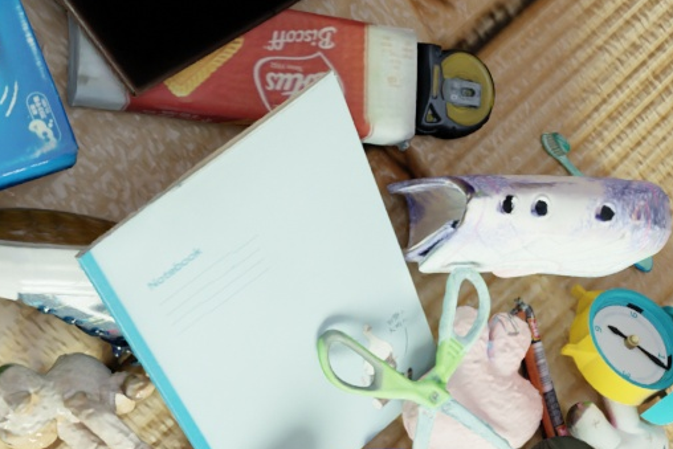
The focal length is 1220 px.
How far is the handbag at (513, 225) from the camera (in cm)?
81.0
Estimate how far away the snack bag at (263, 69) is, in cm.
77.1
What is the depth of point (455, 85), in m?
0.818
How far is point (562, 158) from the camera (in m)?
0.892
